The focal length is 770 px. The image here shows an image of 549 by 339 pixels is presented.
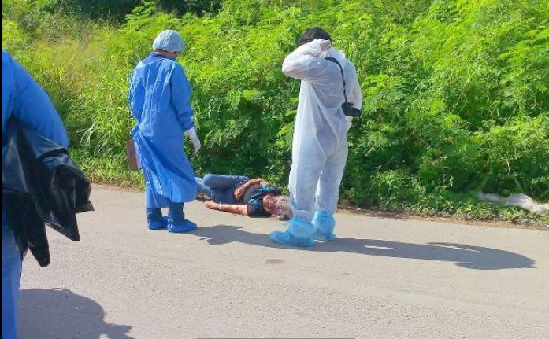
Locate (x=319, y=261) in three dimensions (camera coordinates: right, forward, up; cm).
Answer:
(35, 602, -72)

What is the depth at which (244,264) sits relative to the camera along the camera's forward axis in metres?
5.94

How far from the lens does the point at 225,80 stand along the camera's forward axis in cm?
906

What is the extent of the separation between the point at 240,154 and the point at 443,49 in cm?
279

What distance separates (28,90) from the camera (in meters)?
3.54

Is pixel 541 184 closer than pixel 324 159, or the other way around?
pixel 324 159

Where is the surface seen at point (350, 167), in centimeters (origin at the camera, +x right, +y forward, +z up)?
(80, 814, 2)

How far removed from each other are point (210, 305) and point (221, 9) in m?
9.14

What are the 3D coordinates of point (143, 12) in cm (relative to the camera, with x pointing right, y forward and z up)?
(-213, 1250, 256)

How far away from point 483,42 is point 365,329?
5243mm

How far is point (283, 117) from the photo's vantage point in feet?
28.4

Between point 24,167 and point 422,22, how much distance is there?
797 cm

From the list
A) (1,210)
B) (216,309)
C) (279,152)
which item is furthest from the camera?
(279,152)

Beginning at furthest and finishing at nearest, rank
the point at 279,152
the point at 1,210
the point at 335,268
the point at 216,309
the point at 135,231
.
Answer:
the point at 279,152 → the point at 135,231 → the point at 335,268 → the point at 216,309 → the point at 1,210

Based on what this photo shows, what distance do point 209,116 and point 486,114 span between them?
312 cm

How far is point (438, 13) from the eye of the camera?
10.8 m

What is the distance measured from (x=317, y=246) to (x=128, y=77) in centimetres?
470

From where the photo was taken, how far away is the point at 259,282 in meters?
5.48

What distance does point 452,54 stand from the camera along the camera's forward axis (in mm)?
9016

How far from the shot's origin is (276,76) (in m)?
8.92

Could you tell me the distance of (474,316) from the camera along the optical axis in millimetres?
4875

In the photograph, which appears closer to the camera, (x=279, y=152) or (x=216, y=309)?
(x=216, y=309)

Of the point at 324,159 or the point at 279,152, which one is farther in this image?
the point at 279,152
